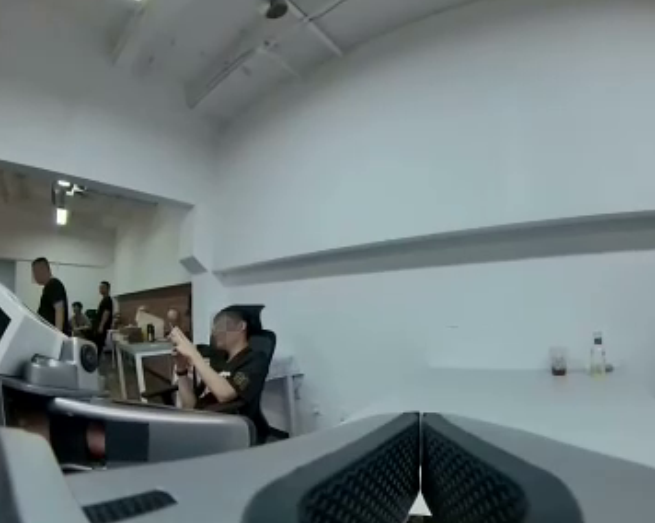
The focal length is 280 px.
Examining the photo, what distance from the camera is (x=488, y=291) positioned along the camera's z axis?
1.207 m

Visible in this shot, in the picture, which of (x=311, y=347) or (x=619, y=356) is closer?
(x=619, y=356)

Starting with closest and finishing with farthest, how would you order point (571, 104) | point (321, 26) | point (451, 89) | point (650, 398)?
point (650, 398) → point (571, 104) → point (451, 89) → point (321, 26)

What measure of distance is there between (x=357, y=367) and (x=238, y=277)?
1459 millimetres

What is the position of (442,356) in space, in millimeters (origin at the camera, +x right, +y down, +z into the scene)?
(585, 507, 1331)

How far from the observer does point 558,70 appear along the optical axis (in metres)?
0.941

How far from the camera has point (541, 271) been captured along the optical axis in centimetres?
104.0

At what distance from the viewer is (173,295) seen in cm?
342.6

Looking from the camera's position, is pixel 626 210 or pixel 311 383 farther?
pixel 311 383

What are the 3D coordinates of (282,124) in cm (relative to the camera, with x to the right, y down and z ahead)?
(-40.5, -110.0, 224.4)

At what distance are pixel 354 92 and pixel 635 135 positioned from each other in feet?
5.549

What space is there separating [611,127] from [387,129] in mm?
1206

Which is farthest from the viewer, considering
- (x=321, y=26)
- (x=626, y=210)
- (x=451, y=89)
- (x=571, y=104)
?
(x=321, y=26)

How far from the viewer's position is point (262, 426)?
1346 mm

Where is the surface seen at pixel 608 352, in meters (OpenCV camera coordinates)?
(1.206, 0.409, 0.780)

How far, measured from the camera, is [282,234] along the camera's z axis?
2034mm

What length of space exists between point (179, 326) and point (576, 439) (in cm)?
372.6

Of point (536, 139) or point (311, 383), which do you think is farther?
point (311, 383)

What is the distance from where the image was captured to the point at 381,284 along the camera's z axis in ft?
5.338

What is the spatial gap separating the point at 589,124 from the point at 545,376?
1203 millimetres

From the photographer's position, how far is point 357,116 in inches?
68.12

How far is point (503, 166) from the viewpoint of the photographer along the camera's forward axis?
3.612ft

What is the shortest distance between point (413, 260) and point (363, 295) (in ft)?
1.273
